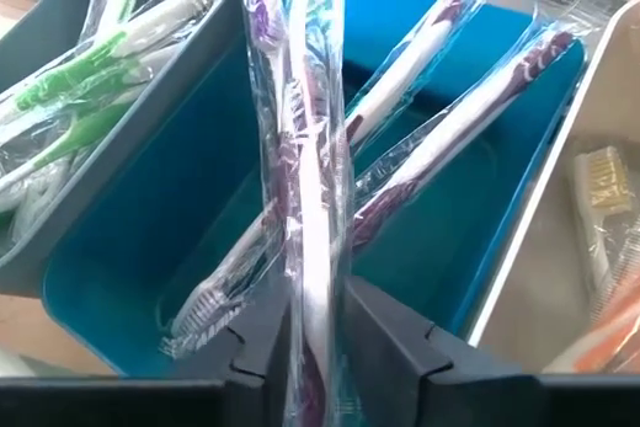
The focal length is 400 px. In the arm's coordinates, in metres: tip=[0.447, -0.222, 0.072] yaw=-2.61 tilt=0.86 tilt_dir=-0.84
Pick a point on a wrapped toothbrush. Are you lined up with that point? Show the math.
Wrapped toothbrush: pixel (305, 185)
Spot straight below the gripper: (322, 288)
Offset right in the image ~ -0.002 m
Offset up in the image ~ 0.029 m
Image right, in the arm's axes = (cos(yaw), sin(yaw)) = (cos(-2.61), sin(-2.61)) = (-0.862, -0.507)
Image up, in the arm's axes = (-sin(yaw), cos(yaw)) = (0.507, -0.862)
Move = offset right * image right + offset up * image up = -0.002 * (-0.862, -0.507) + 0.029 * (0.507, -0.862) = (0.016, -0.024) m
Target = tip + move = (0.447, -0.222) + (0.016, -0.024) = (0.463, -0.246) m
Length of the move = sqrt(0.016**2 + (-0.024)**2) = 0.029 m
Lined up (within 0.02 m)? 0.029 >= 0.02, so no
